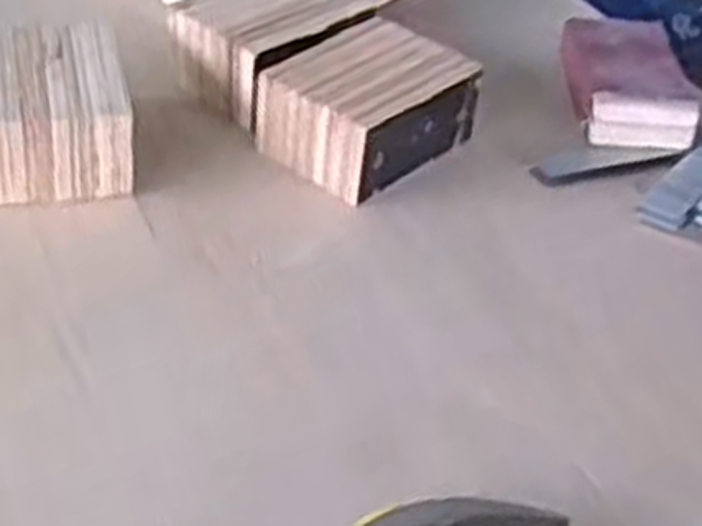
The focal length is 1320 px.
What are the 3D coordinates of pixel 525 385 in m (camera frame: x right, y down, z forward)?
(0.093, 0.066, 0.709)

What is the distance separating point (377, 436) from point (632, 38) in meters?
0.440

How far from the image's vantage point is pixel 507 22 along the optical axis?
41.00 inches

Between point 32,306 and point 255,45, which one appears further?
point 255,45

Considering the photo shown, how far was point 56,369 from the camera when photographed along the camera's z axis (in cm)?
70.4

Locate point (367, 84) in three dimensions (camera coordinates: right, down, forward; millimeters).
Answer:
(10, -113, 837)

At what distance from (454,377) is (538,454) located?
0.066 metres

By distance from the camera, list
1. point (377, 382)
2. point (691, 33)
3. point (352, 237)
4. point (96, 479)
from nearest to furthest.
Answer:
point (96, 479) → point (377, 382) → point (352, 237) → point (691, 33)

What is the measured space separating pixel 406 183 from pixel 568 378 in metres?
0.203

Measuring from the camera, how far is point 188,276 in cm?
76.8

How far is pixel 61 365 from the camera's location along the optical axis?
70.6cm

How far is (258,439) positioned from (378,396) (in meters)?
0.069

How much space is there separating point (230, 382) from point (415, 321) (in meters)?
0.112

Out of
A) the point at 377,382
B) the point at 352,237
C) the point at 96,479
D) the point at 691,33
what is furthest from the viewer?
the point at 691,33

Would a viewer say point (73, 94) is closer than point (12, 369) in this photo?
No

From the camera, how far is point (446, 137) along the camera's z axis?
87.6 centimetres

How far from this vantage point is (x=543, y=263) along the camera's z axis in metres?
0.790

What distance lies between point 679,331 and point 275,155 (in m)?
0.285

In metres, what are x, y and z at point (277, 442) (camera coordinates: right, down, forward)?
(-0.038, 0.091, 0.668)

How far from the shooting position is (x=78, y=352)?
714 mm

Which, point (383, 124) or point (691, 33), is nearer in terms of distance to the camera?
point (383, 124)

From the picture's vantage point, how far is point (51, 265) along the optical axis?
2.525 feet

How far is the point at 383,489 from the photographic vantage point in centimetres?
64.5
